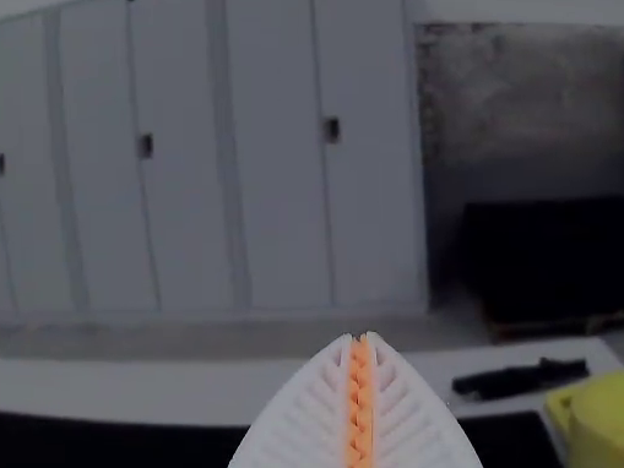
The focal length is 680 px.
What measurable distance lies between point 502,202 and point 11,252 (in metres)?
2.979

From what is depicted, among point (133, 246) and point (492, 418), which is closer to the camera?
point (492, 418)

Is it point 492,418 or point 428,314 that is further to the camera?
point 428,314

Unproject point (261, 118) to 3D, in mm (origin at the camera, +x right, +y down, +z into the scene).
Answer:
(-259, -591, 3423)

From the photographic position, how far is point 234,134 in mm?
3455

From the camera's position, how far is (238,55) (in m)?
3.363

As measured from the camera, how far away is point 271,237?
140.00 inches

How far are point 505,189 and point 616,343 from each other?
4.350 feet

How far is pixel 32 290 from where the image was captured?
12.399 feet

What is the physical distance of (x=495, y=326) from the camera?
9.921ft

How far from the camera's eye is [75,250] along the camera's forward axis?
3.691m

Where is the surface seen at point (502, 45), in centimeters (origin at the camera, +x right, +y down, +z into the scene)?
(110.6, -111.2, 372.6)

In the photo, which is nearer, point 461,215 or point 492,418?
point 492,418

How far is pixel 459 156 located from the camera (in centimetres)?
387.6

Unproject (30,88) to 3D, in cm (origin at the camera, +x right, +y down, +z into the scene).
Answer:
(-165.0, -84.2, 351.4)

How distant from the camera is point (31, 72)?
349.4 centimetres

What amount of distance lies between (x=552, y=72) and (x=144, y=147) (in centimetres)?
238.9

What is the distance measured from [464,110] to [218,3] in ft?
5.063

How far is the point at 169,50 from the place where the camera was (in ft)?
11.132

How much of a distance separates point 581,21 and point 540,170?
982 mm

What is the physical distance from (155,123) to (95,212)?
2.038ft
